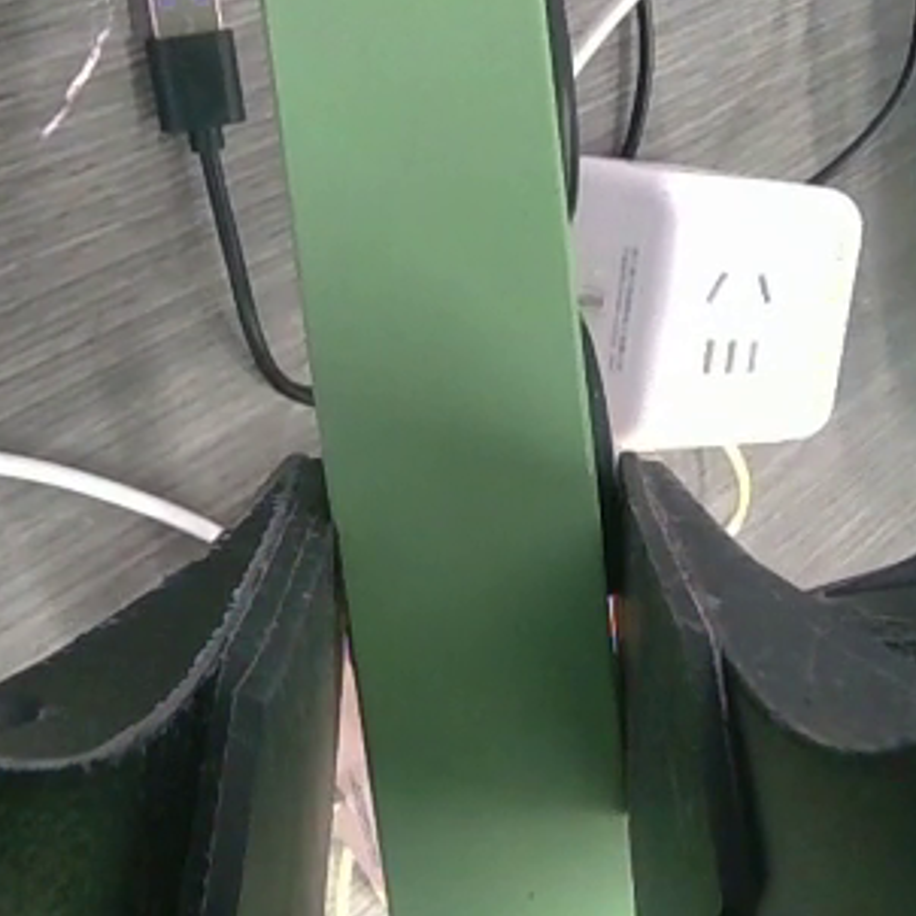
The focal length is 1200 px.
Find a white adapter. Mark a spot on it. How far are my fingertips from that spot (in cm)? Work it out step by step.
Where the fingertips would meet: at (473, 474), depth ≈ 14.9 cm
White adapter: at (717, 277), depth ≈ 24.0 cm
Forward = object depth - fingertip depth = 24.0 - 14.9 = 9.1 cm
Right of the fingertips ≈ 4.7 cm
Down from the fingertips ≈ -2.8 cm
Straight-line distance = √(forward² + right² + down²) = √(9.1² + 4.7² + (-2.8)²) = 10.6 cm
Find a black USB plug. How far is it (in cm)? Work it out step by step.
Position in the image: (189, 47)
Edge pixels: (146, 61), (236, 46)
Span in pixels = √((236 - 146)² + (61 - 46)²) = 91 px
Real span ≈ 1.6 cm
Depth = focal length · real span / span in pixels = 1200 · 1.6 / 91 = 21.1 cm
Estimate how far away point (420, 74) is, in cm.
11.6
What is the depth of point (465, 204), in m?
0.12
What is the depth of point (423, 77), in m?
0.12
